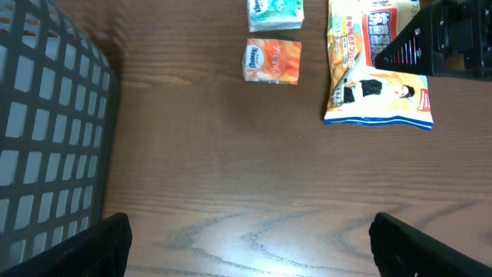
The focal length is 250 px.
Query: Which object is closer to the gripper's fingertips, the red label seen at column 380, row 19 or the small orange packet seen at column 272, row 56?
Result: The small orange packet.
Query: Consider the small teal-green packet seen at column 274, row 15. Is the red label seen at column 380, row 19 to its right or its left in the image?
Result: Right.
